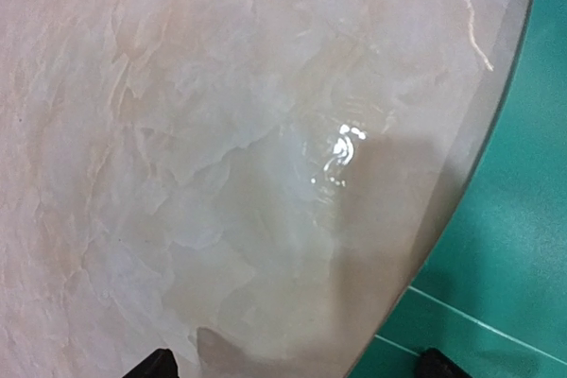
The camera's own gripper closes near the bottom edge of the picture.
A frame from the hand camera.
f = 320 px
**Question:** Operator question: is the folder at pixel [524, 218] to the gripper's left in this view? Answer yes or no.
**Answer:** No.

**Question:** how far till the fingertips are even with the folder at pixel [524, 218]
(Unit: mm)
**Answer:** 13

